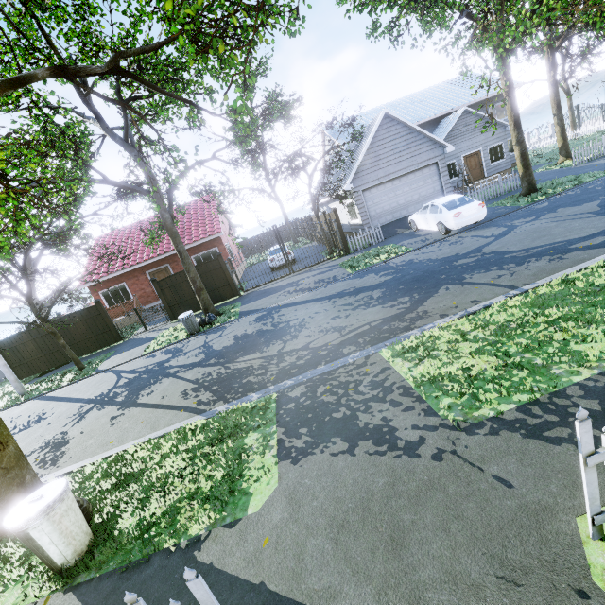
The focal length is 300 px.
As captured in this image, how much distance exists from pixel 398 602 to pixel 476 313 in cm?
543

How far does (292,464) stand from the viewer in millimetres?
4160

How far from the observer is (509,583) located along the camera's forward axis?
227cm

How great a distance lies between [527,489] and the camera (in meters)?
2.83

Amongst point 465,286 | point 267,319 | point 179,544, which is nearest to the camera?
point 179,544

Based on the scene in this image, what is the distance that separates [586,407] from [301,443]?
3.50 metres

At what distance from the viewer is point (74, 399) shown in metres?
10.8

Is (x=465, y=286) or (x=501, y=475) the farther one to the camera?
(x=465, y=286)

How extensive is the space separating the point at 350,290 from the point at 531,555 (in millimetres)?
9053

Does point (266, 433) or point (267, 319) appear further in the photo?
point (267, 319)

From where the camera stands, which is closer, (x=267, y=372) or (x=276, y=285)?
(x=267, y=372)

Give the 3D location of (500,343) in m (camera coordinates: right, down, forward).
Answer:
(3.31, 0.69, 5.05)

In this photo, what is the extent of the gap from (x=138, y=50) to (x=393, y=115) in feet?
48.9

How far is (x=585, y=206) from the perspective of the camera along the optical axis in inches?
410

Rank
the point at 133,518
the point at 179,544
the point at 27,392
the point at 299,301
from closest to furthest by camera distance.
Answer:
the point at 179,544, the point at 133,518, the point at 299,301, the point at 27,392

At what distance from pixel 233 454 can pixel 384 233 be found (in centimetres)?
1588

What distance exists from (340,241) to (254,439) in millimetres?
13696

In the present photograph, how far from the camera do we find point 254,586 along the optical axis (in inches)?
114

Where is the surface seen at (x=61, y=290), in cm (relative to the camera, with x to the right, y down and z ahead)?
(-1080, -53, 1358)

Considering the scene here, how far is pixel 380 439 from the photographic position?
4.02 meters

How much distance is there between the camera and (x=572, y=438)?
312 cm

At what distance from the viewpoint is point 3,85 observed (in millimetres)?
5137

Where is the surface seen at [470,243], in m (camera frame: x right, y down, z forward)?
(6.24, -2.20, 11.25)
